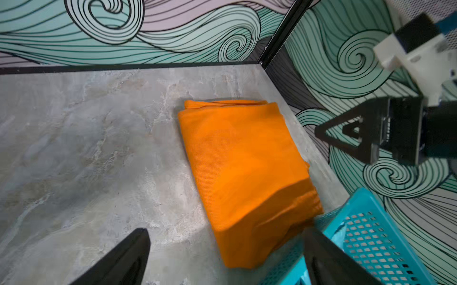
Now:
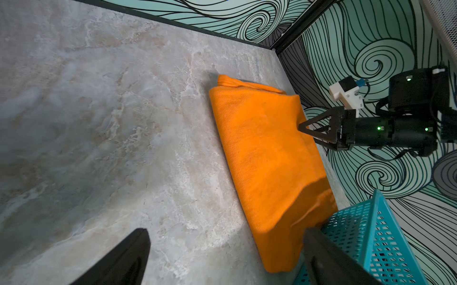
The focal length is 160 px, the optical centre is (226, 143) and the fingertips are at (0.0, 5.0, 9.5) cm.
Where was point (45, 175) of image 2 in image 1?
[49, 189]
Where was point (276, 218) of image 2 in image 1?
[236, 219]
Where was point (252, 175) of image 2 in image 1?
[213, 181]
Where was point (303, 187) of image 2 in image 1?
[276, 190]
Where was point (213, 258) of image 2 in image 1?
[172, 251]
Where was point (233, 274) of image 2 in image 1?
[192, 267]
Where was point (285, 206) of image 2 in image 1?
[249, 208]
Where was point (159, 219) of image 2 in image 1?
[126, 218]
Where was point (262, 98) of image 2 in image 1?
[228, 112]
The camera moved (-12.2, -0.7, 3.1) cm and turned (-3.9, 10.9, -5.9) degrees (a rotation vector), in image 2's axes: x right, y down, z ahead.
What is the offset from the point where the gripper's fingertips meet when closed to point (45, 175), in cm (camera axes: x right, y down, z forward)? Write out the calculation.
Match in image 1: (49, 189)
Lens distortion: small
Corrected for the turn = (49, 189) rotated by (3.9, -10.9, 5.9) degrees = (-39, 164)
Disparity in x = -39 - 45 = -84 px
Pixels from centre = -39 - 226 = -265 px
Depth = (focal length · move right - pixels from centre · move ahead) / disparity = (160 · (-12.2) - (-265) · 3.1) / (-84) = (-1952 - (-821.5)) / (-84) = -1130.5 / (-84) = 13.5 cm
Right of the camera ≈ -15.3 cm
Down from the camera ≈ 2.5 cm
Offset = (right, down, depth) - fingertips = (-15.3, 2.5, 13.5) - (0.0, 5.0, 9.5) = (-15.3, -2.5, 4.0) cm
Between the fingers? no
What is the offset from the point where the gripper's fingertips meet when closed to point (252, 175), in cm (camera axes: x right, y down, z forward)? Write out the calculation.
Match in image 1: (213, 181)
Lens distortion: small
Corrected for the turn = (213, 181) rotated by (3.9, -10.9, 5.9) degrees = (179, 168)
Disparity in x = 179 - 252 = -73 px
Pixels from centre = 179 - 226 = -47 px
Depth = (focal length · move right - pixels from centre · move ahead) / disparity = (160 · (-12.2) - (-47) · 3.1) / (-73) = (-1952 - (-145.7)) / (-73) = -1806.3 / (-73) = 24.7 cm
Right of the camera ≈ 4.1 cm
Down from the camera ≈ 4.6 cm
Offset = (right, down, depth) - fingertips = (4.1, 4.6, 24.7) - (0.0, 5.0, 9.5) = (4.1, -0.4, 15.2) cm
Between the fingers? no
